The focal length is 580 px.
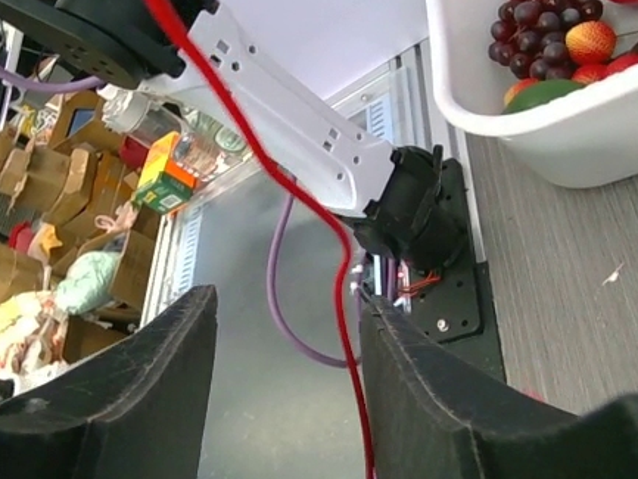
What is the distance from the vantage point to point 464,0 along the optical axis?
549 mm

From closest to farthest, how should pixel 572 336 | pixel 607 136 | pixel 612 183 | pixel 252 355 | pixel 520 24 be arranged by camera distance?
pixel 607 136 < pixel 572 336 < pixel 612 183 < pixel 520 24 < pixel 252 355

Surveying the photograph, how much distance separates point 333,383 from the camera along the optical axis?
601 mm

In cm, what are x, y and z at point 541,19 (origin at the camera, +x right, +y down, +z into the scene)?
(19.8, -19.6, 51.7)

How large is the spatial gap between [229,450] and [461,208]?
1.236 feet

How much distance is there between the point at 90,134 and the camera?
113.95 inches

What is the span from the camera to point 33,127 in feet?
12.07

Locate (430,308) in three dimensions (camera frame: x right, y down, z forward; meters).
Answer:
(0.105, 0.065, 0.552)

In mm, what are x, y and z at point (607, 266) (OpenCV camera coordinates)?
(229, 21, 466)

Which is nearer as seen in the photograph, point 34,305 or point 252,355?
point 252,355

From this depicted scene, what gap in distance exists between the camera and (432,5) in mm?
525

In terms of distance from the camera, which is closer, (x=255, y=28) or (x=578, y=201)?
(x=578, y=201)

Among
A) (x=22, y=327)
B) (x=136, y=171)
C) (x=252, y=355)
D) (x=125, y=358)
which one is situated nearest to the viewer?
(x=125, y=358)

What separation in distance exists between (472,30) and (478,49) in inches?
0.77

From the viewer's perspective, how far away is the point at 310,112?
41.2cm

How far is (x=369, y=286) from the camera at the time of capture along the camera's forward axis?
24.63 inches

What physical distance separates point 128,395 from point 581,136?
399mm

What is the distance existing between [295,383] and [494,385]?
0.57m

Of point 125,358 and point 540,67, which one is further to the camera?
point 540,67

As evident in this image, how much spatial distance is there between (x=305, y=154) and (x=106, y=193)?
2.62 m

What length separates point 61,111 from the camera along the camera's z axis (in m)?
3.23

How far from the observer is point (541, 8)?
1.723 ft

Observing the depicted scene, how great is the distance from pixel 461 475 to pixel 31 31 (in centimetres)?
35.9
